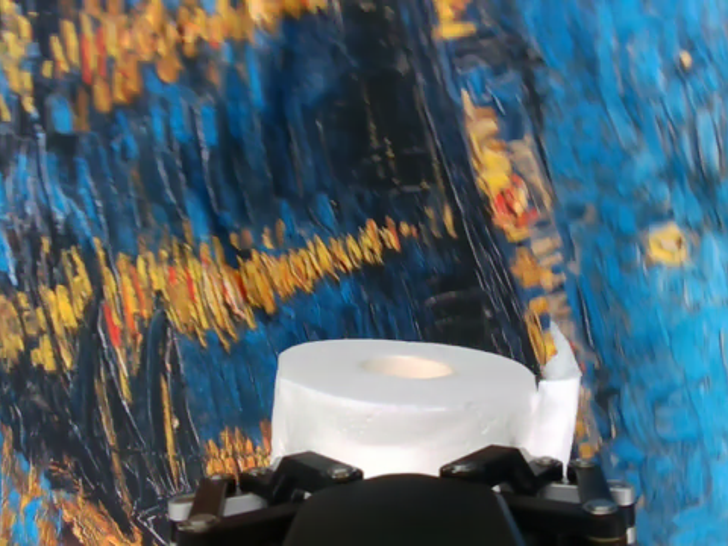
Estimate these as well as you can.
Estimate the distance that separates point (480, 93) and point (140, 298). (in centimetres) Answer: approximately 22.4 cm
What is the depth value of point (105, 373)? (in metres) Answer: approximately 0.398 m
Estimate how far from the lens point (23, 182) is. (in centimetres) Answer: approximately 38.8 cm
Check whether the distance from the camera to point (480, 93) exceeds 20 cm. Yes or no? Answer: yes
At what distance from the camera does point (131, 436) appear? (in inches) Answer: approximately 15.8 in
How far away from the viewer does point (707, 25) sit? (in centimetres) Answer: approximately 38.7 cm
